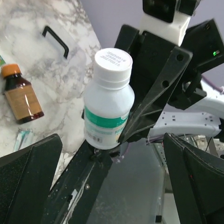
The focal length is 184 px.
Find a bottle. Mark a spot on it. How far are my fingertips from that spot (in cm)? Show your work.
Where the fingertips would meet: pixel (111, 137), depth ≈ 14.9 cm
Bottle: pixel (108, 105), depth ≈ 14.7 cm
Forward = object depth - fingertip depth = 14.7 - 14.9 = -0.2 cm
Right of the fingertips ≈ -0.2 cm
Down from the fingertips ≈ -2.6 cm
Total distance = √(forward² + right² + down²) = √((-0.2)² + (-0.2)² + (-2.6)²) = 2.6 cm
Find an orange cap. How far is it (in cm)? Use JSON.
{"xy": [10, 70], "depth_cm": 29.8}
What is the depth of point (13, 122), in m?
0.314
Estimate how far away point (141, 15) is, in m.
0.643
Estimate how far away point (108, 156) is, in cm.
55.4
